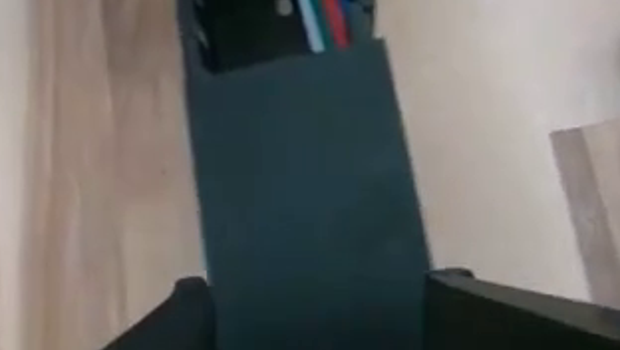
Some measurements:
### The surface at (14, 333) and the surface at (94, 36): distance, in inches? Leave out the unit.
4.0

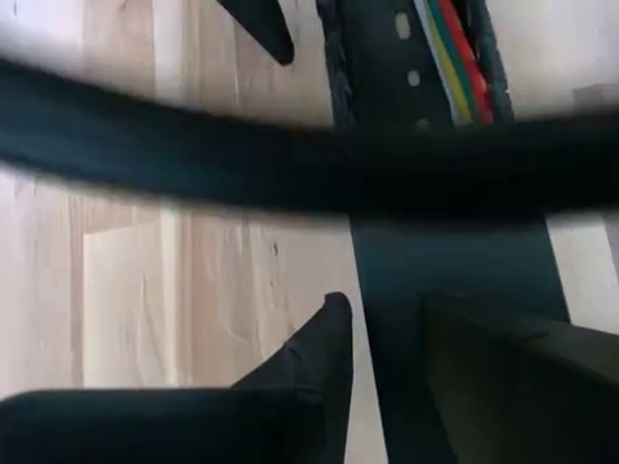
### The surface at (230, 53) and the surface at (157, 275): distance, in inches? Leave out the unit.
4.1

